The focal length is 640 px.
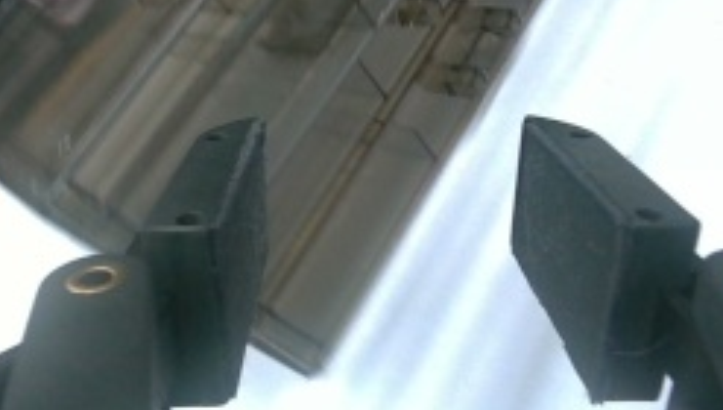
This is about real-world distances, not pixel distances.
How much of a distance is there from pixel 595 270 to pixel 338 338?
0.12m

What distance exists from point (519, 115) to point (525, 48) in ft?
0.10

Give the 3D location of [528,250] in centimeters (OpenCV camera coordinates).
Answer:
(2.9, 0.8, 11.2)

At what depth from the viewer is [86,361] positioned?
0.06 metres

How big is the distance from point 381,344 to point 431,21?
0.328 ft

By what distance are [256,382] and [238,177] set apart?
0.14m

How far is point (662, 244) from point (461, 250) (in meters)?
0.12

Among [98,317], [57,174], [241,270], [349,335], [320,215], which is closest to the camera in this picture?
[98,317]

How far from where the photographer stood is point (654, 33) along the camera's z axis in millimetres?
204

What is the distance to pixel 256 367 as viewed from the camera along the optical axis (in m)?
0.21

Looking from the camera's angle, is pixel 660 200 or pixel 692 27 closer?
pixel 660 200

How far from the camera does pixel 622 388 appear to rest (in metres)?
0.09

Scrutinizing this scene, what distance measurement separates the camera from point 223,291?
8.2 cm

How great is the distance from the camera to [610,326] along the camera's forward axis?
0.08 m

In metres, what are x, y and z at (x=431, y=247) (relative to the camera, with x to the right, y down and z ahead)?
(0.022, 0.013, 0.204)

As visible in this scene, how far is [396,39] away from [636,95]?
76mm

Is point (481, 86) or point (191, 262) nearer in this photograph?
point (191, 262)

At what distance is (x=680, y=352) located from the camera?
0.08 metres

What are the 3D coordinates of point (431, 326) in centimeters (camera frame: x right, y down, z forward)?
(2.1, 3.6, 19.0)

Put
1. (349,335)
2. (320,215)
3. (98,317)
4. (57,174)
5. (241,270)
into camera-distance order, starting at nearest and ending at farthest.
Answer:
(98,317) < (241,270) < (57,174) < (320,215) < (349,335)

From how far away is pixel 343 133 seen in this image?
7.17 inches

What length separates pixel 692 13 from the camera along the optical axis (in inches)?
7.92
